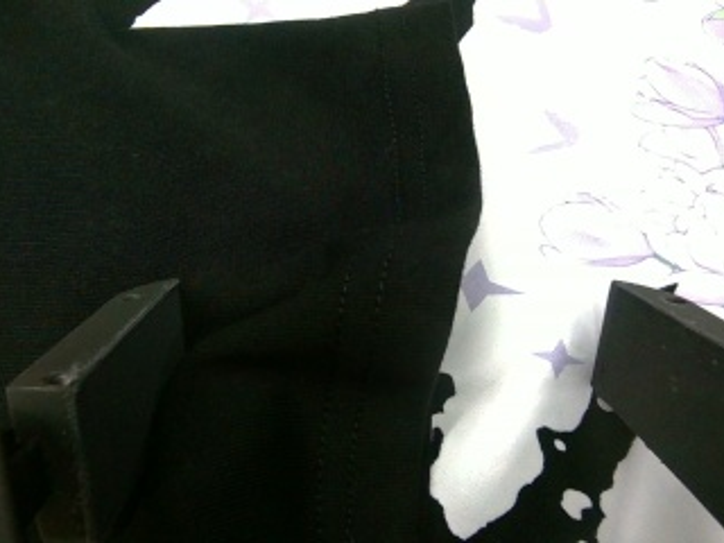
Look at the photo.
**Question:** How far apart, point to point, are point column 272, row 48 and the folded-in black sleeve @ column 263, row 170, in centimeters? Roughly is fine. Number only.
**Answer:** 4

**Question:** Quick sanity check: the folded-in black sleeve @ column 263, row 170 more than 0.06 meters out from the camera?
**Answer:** Yes

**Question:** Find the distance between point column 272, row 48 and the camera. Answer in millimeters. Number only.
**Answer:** 122

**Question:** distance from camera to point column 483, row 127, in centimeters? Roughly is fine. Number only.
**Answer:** 12

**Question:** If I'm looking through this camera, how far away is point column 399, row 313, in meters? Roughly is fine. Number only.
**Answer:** 0.09

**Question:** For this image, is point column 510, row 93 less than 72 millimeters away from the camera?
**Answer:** No

